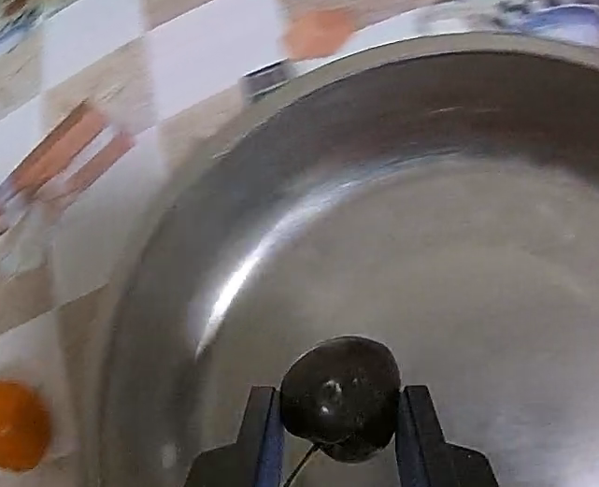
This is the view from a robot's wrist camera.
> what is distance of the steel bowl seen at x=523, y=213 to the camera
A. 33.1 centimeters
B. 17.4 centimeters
B. 17.4 centimeters
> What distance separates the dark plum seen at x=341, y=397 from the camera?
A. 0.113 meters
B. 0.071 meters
A. 0.113 meters
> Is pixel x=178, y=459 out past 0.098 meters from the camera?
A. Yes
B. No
A. Yes
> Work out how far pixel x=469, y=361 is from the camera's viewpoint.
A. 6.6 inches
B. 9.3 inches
A. 6.6 inches
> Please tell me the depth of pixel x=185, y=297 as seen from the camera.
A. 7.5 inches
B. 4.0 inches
A. 7.5 inches
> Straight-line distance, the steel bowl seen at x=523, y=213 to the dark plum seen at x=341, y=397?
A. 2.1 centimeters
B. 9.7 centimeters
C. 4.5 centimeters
B. 9.7 centimeters
